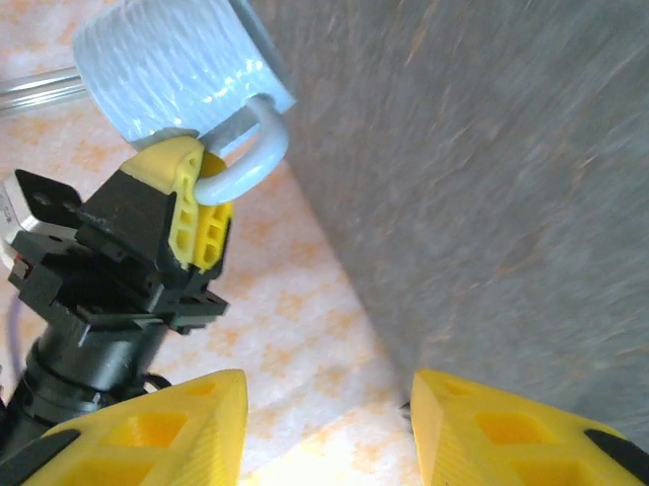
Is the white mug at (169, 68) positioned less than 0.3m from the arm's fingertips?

yes

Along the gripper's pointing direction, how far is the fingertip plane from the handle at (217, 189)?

The handle at (217, 189): 122mm.

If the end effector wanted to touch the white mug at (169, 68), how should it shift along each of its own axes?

It's 77mm left, 64mm up and 139mm forward in the gripper's frame.

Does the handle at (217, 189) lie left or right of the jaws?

The answer is left.

